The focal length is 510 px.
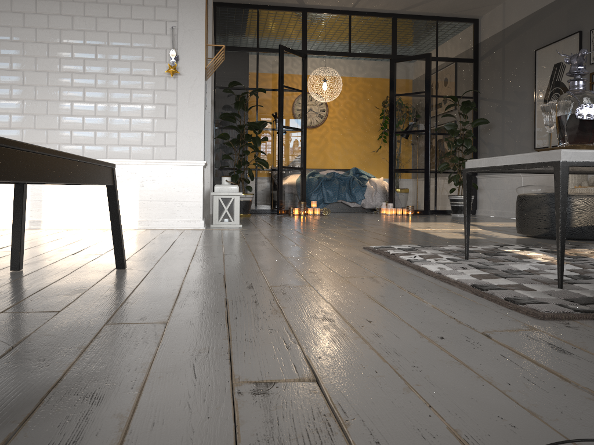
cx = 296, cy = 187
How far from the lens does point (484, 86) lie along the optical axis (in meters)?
7.66

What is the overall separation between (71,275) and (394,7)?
6.51 metres

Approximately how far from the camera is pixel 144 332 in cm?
127

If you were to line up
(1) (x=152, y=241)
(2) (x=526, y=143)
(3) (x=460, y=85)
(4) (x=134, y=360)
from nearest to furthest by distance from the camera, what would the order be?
(4) (x=134, y=360) < (1) (x=152, y=241) < (2) (x=526, y=143) < (3) (x=460, y=85)

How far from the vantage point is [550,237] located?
3.88 m

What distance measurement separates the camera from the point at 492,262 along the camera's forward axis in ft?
8.02

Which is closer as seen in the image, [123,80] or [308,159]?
[123,80]

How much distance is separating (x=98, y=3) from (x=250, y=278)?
334 centimetres

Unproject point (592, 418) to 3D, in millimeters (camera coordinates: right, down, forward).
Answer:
(469, 367, 814)

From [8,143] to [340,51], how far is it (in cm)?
684

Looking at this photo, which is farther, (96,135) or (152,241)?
(96,135)

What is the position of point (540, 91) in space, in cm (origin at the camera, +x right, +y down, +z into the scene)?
(298, -117, 627)

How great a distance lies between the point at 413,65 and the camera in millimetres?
7430

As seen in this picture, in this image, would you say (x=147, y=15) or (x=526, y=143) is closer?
(x=147, y=15)

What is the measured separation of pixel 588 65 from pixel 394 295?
498cm

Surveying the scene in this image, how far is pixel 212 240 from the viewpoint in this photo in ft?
11.5

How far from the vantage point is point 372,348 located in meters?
1.16

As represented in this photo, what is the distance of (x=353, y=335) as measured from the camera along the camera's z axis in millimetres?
1251

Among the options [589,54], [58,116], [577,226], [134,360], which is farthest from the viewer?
[589,54]

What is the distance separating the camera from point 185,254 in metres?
2.75

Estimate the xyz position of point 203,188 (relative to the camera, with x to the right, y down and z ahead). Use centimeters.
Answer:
(-84, 1, 461)

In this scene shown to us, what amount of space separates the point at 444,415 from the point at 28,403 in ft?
2.20

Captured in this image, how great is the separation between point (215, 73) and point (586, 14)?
15.1 feet
